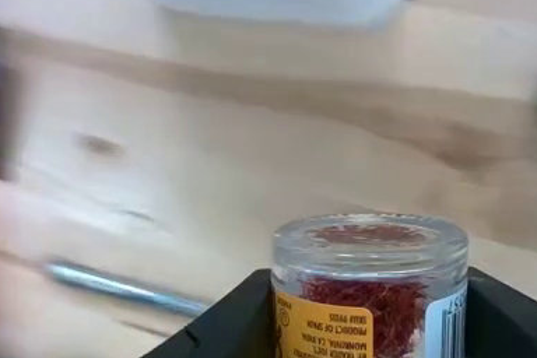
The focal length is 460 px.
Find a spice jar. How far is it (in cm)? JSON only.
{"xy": [368, 267], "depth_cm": 8.1}
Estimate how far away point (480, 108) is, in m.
0.186
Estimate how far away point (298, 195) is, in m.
0.205
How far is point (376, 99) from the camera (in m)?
0.195
